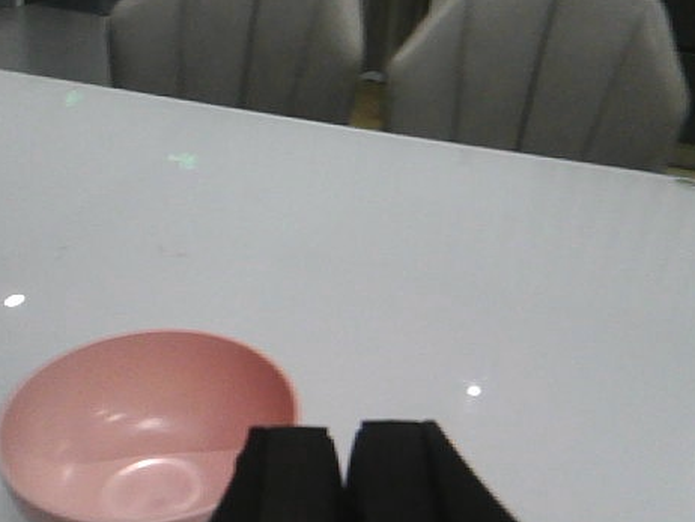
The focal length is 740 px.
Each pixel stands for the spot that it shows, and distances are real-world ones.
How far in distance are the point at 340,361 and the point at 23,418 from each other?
0.206 meters

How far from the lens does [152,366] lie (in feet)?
1.285

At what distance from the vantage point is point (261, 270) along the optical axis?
0.584m

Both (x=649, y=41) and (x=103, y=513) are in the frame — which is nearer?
(x=103, y=513)

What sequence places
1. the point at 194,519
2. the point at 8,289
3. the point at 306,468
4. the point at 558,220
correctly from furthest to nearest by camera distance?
the point at 558,220 → the point at 8,289 → the point at 194,519 → the point at 306,468

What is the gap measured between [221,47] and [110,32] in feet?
0.670

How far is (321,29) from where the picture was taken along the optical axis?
52.42 inches

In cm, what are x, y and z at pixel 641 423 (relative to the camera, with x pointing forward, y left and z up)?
(45.9, -17.9, -9.9)

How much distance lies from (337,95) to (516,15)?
33.0cm

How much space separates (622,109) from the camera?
3.993 feet

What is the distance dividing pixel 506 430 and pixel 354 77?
94.9cm

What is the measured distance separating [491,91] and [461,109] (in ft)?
0.193

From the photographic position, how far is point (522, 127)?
132.3 centimetres

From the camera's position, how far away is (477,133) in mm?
1323

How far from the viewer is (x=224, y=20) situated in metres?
1.418

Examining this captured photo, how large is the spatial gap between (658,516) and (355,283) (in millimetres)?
271

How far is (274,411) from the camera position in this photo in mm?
366

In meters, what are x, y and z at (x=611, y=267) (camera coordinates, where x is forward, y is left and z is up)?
(0.649, -0.228, -0.005)

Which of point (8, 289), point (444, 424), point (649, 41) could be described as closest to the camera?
point (444, 424)

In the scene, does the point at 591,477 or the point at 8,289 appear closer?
the point at 591,477

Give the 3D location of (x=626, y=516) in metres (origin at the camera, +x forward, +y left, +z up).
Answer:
(0.386, -0.144, -0.132)

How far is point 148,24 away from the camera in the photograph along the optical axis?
1.371 m

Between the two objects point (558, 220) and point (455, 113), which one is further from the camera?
point (455, 113)
